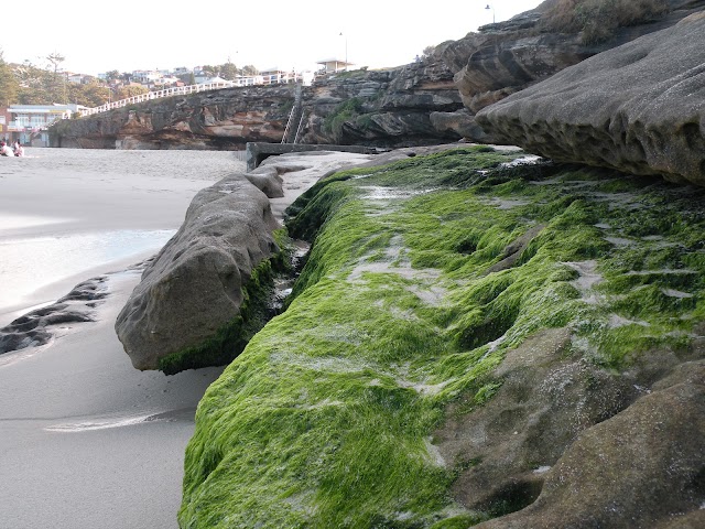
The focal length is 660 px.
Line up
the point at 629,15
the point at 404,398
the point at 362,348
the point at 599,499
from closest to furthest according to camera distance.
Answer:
1. the point at 599,499
2. the point at 404,398
3. the point at 362,348
4. the point at 629,15

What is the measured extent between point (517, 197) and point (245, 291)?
2.41m

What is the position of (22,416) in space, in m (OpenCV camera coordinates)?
(-2.00, 0.92, 4.02)

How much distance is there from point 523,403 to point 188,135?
146ft

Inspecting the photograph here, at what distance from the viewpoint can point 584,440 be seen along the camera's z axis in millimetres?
1883

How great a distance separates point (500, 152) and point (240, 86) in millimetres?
35490

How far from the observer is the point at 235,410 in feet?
8.86

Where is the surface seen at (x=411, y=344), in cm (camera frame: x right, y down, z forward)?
(27, 36, 302)

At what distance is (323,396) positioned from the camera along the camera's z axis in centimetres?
259

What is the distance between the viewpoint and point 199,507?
7.43 feet

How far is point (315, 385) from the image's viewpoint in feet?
8.77

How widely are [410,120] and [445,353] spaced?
28.2 metres

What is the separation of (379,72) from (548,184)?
1247 inches

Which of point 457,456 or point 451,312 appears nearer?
point 457,456

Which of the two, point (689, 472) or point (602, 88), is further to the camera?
point (602, 88)

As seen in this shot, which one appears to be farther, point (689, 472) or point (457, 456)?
point (457, 456)

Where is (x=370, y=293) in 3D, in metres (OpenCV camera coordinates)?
(0.10, 0.16, 3.62)

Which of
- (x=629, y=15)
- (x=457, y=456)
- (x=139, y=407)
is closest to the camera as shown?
(x=457, y=456)

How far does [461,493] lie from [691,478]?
0.64m

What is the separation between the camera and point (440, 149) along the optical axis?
11250 mm

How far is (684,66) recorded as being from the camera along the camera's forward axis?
384cm

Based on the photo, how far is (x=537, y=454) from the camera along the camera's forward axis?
2.05m

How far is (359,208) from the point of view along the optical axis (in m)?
6.03
